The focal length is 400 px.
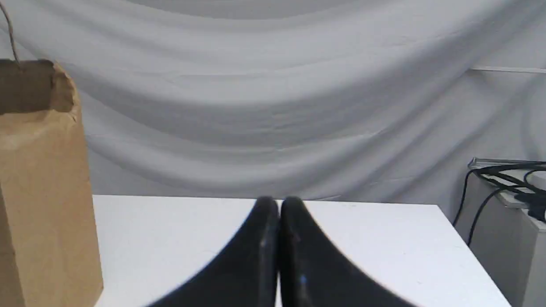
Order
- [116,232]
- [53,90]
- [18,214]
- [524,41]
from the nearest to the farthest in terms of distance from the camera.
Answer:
1. [18,214]
2. [53,90]
3. [116,232]
4. [524,41]

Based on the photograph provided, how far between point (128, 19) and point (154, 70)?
170 millimetres

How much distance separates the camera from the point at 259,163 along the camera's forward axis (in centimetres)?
132.5

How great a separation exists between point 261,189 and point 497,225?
69.8 centimetres

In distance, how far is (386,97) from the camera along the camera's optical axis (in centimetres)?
121.3

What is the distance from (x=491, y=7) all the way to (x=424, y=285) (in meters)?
0.91

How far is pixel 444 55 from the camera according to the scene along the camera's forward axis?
3.794ft

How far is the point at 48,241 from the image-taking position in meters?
0.35

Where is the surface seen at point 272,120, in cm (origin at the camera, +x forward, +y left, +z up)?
(125.4, 0.2, 10.2)

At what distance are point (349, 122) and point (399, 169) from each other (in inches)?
9.82

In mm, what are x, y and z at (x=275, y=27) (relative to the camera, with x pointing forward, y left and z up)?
(1187, -7, 377)

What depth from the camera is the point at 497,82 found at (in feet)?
3.98

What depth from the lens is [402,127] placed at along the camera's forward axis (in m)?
1.26

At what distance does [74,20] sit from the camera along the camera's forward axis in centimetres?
124.8

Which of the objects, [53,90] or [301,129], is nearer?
[53,90]

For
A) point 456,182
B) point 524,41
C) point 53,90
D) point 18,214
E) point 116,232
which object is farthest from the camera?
point 456,182

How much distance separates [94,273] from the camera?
0.46m

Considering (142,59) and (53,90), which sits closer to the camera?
(53,90)

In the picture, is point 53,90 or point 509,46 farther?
point 509,46

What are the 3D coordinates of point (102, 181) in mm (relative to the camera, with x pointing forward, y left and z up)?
(1404, 582, -95)

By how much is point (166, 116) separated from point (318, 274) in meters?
1.27

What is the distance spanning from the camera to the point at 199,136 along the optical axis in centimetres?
130.6

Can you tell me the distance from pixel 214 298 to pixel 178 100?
124.8cm
